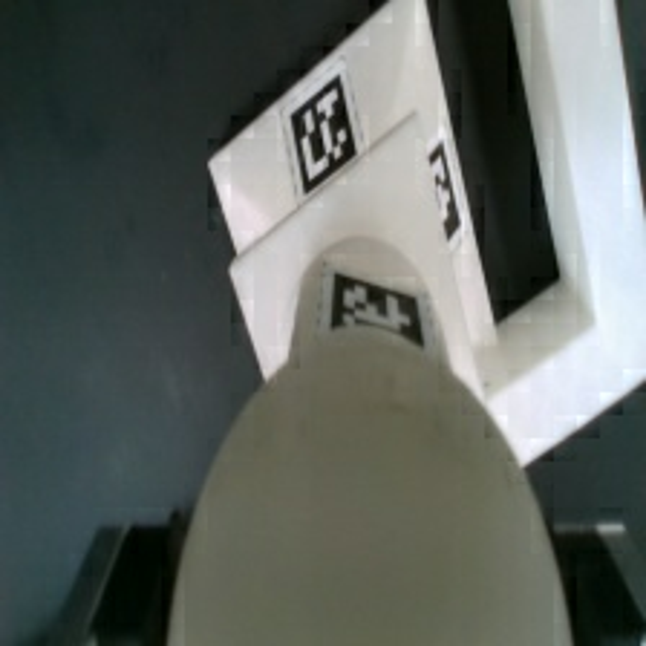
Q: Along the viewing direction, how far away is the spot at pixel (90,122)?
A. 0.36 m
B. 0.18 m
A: B
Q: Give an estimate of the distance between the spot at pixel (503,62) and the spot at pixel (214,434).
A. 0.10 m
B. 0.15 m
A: B
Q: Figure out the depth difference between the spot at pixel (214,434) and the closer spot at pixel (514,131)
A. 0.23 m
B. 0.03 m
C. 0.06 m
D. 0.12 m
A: B
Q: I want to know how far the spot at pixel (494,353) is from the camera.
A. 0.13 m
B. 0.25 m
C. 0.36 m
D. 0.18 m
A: D
